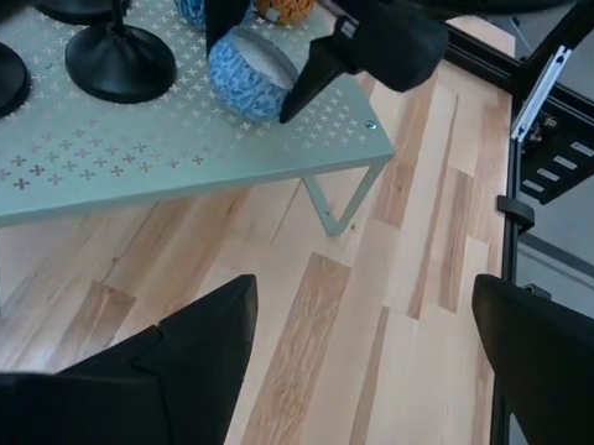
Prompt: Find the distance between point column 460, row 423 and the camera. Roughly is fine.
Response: About 15 in from the camera.

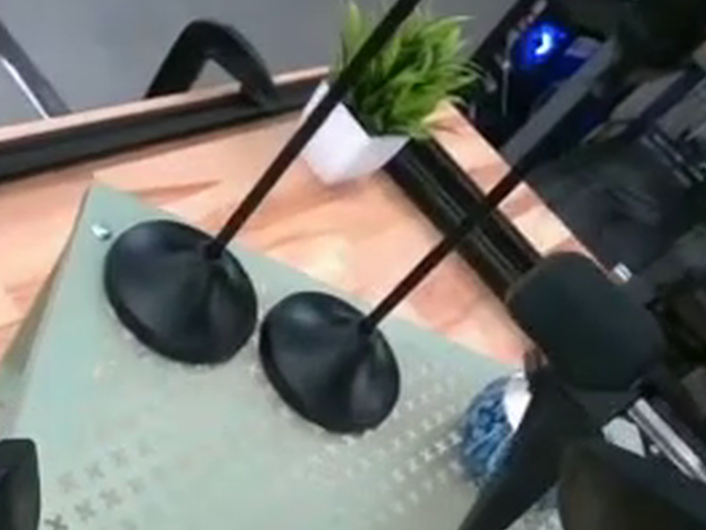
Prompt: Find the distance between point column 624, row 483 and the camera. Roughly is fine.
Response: About 4 in from the camera.

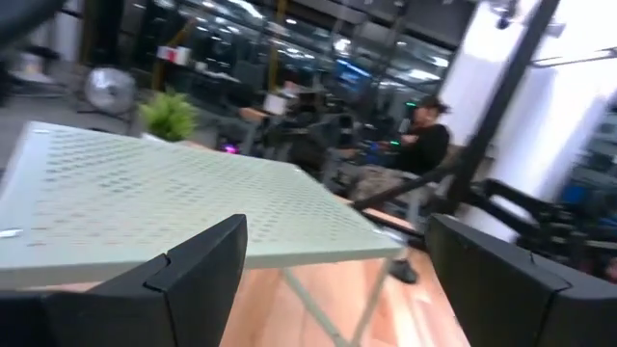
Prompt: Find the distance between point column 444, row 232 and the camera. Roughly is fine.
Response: About 4 in from the camera.

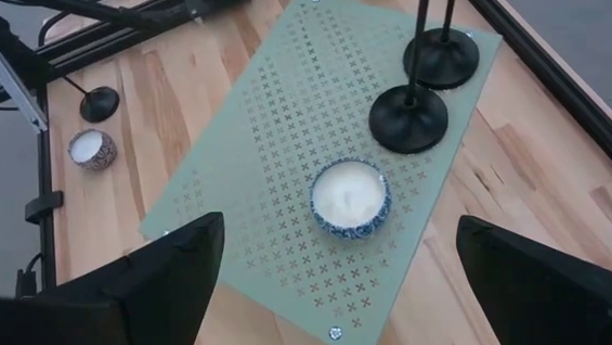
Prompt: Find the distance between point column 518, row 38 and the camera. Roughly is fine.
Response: About 19 in from the camera.

